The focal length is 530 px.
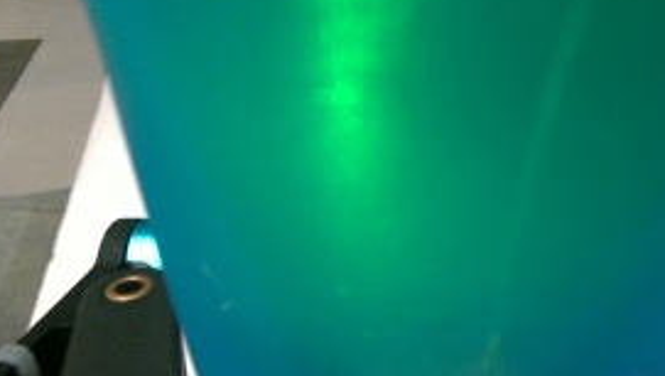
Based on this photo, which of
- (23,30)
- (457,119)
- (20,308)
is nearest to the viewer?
(457,119)

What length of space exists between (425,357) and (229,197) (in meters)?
0.026

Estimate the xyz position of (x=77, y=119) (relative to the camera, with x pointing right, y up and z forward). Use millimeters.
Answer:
(-660, 178, 1364)

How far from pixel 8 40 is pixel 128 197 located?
1.706 m

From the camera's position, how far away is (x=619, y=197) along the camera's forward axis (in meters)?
0.045

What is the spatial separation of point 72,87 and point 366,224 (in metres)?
1.618

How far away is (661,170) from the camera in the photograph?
4.4 cm

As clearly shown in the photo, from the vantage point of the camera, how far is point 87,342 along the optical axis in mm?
72

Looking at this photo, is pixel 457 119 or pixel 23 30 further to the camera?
pixel 23 30

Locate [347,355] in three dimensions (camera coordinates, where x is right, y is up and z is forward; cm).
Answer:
(0.2, -1.7, 5.6)

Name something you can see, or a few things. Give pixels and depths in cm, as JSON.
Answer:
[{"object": "bottle", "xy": [428, 111], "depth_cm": 4.1}]

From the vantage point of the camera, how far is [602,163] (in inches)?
1.69

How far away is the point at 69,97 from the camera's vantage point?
1.434m

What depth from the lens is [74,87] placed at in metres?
1.464

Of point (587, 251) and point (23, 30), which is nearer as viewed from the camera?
point (587, 251)

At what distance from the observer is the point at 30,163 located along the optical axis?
1.245 meters

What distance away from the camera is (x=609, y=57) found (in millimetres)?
38
